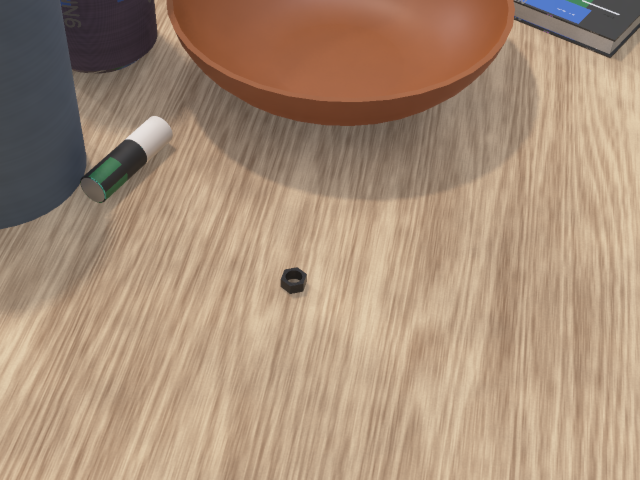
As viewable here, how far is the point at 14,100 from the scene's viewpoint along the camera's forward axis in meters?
0.421

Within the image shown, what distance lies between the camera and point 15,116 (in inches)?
16.77

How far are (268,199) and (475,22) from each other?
15.1 cm

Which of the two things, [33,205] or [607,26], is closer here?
[33,205]

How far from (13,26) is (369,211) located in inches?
6.65

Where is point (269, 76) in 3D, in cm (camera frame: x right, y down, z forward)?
(-2.5, -8.2, 53.5)

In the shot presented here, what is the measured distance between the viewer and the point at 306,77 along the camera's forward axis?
536 mm

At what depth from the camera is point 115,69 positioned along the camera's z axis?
0.537 meters

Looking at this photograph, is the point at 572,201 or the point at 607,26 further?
the point at 607,26

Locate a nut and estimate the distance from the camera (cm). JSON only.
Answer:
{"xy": [293, 275], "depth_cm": 44.3}

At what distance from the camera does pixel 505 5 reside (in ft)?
1.702

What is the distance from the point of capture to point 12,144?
43.3 centimetres

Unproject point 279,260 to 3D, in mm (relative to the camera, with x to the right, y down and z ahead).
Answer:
(-17, 9, 451)

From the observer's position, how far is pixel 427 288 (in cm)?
44.2

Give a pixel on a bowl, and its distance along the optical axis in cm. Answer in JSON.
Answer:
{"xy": [342, 53], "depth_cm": 55.1}

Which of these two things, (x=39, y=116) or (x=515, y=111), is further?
(x=515, y=111)

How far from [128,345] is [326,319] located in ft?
0.258

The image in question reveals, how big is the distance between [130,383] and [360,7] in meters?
0.266

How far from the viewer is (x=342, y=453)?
385mm
